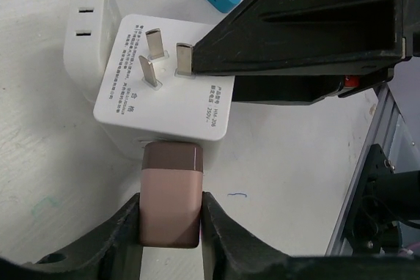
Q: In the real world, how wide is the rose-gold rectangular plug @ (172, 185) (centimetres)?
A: approximately 2.6 centimetres
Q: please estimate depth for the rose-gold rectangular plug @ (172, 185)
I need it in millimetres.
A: approximately 121 millimetres
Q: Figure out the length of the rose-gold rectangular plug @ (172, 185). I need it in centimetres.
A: approximately 4.4 centimetres
